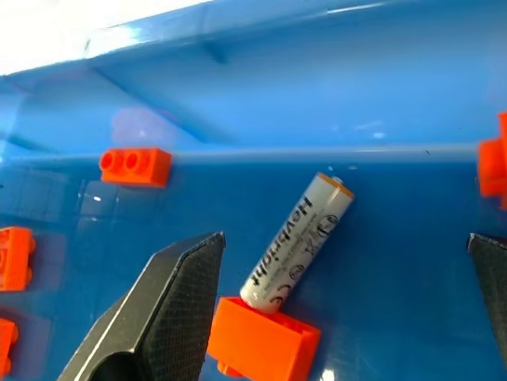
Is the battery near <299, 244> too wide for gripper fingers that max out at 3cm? no
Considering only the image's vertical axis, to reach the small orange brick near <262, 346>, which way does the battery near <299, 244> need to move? down
